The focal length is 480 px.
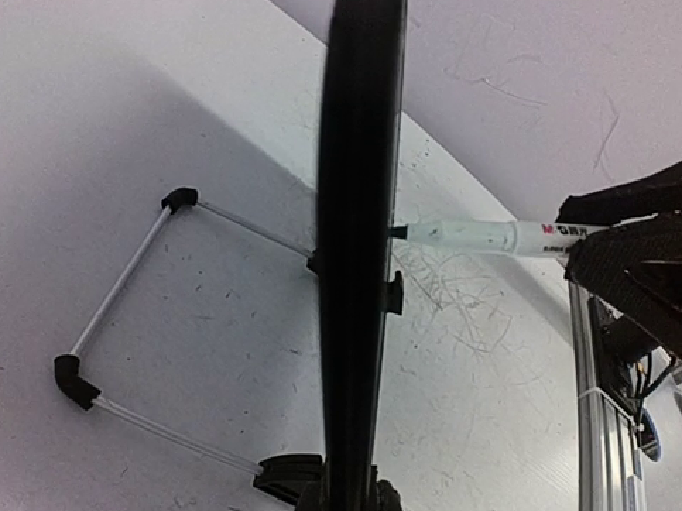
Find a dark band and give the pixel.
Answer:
(357,205)

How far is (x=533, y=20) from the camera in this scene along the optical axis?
57.5 centimetres

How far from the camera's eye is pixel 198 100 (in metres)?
0.382

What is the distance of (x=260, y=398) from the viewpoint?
0.798ft

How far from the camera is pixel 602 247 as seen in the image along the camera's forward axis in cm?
11.5

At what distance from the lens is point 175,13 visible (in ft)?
1.507

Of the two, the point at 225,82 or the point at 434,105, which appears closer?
the point at 225,82

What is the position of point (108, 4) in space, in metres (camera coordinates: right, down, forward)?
(-0.231, -0.245, 0.392)

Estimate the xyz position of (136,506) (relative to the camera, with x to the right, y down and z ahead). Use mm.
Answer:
(-86, 104, 169)

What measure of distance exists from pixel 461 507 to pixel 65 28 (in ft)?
1.545

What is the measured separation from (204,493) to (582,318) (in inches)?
21.29

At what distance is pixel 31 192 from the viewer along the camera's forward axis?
0.752ft

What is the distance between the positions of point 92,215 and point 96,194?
0.018m

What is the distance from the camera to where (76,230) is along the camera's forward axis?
0.235 metres

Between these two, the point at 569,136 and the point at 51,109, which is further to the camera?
the point at 569,136

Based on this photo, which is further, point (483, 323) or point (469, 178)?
point (469, 178)

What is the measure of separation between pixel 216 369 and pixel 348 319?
20.6cm

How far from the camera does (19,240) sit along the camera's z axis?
0.683ft
